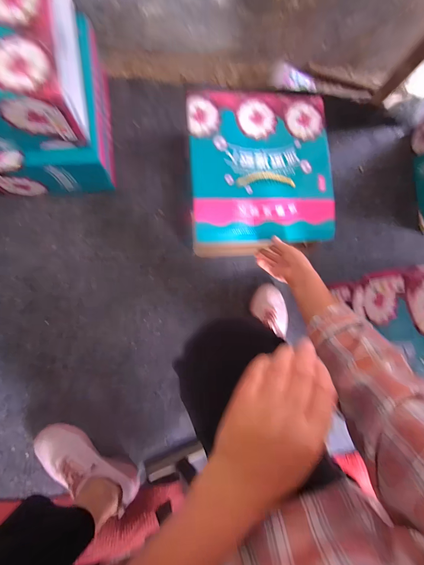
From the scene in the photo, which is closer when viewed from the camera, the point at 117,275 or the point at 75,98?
the point at 75,98

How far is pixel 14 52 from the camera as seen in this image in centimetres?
42.1

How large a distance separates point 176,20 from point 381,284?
0.80 metres

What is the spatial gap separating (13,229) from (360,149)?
3.329 feet

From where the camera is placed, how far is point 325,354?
37.4 cm

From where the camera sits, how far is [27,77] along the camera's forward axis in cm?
41.9

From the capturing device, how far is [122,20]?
650 millimetres

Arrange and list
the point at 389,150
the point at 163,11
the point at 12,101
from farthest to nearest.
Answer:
the point at 389,150 → the point at 163,11 → the point at 12,101

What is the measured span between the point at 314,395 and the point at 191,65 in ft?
2.96

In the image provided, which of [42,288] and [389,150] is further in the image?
[389,150]

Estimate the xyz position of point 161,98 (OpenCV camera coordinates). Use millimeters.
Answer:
(-148, -539, 778)

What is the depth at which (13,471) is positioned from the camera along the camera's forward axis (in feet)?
1.98

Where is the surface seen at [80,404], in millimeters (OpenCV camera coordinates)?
(-310, 288, 623)

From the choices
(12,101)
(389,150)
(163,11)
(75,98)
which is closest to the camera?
(12,101)

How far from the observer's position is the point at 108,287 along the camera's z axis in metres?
0.67

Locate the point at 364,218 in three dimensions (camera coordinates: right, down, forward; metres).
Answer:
(0.466, -0.196, 0.807)

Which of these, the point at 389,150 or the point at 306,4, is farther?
the point at 389,150

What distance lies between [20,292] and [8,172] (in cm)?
27.3

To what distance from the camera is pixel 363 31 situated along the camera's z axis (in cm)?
72.2

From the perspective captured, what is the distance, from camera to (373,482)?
9.28 inches

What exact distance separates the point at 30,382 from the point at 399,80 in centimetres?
119.6

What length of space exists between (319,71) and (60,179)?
828mm

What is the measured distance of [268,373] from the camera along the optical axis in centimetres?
21.4
